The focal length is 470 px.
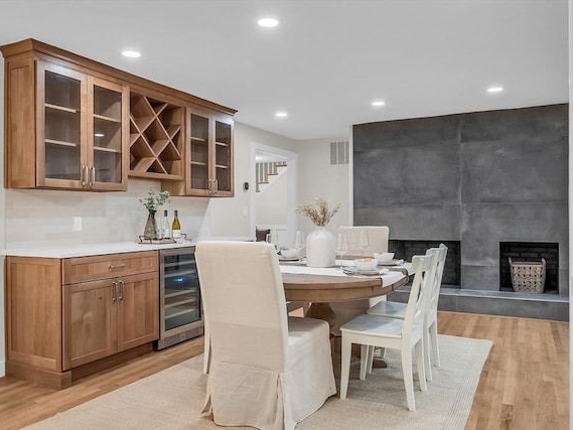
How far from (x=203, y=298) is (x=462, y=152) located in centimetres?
422

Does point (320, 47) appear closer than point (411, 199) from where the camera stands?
Yes

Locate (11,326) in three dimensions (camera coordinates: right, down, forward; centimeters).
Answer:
(-194, 79, 331)

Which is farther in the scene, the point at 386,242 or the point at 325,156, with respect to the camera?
the point at 325,156

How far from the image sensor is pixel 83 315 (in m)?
3.20

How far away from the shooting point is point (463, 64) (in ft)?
12.3

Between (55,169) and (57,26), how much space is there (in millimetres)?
969

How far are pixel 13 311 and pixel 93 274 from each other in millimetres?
629

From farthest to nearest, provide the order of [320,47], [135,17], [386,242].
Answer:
[386,242] > [320,47] > [135,17]

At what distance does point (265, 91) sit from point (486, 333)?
10.3 feet

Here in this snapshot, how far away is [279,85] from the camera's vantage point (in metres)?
4.31

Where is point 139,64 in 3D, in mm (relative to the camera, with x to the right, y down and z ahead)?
(-1167, -1192, 3714)

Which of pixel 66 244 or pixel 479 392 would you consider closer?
pixel 479 392

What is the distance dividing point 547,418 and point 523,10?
2.33 m

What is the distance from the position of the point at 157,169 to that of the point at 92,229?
0.81m

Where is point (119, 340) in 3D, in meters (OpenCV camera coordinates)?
(-1.24, 0.93, 3.47)

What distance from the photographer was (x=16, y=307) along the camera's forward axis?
129 inches

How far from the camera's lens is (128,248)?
3.65m

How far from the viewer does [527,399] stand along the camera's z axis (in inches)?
111

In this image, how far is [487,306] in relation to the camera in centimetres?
525

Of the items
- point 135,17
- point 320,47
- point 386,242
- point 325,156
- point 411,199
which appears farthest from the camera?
point 325,156

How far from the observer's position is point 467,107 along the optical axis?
5298mm

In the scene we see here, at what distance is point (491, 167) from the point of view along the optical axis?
5517mm
